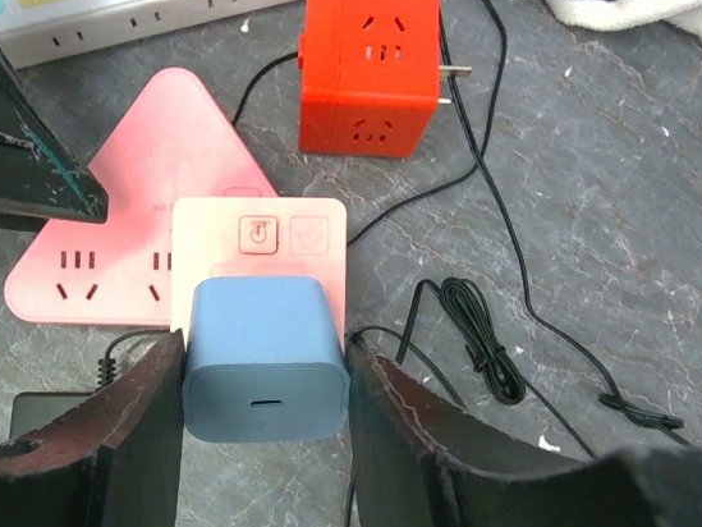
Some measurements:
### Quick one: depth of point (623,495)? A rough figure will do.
About 0.04m

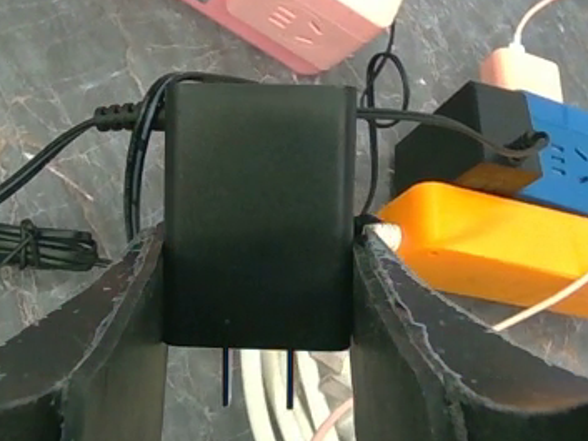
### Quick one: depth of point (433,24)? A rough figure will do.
About 0.43m

